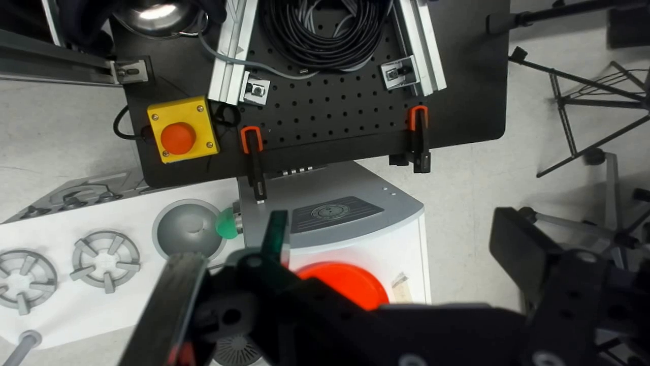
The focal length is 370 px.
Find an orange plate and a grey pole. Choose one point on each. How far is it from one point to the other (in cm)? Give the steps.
Orange plate: at (348, 278), depth ≈ 52.7 cm
Grey pole: at (30, 337), depth ≈ 80.6 cm
Difference in the image plane ≈ 69.8 cm
Depth difference = 80.6 - 52.7 = 27.9 cm
Total distance = √(difference in the image plane² + depth difference²) = √(69.8² + 27.9²) = 75.2 cm
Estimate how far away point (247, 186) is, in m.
0.750
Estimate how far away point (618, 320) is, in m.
0.109
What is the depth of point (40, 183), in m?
1.124
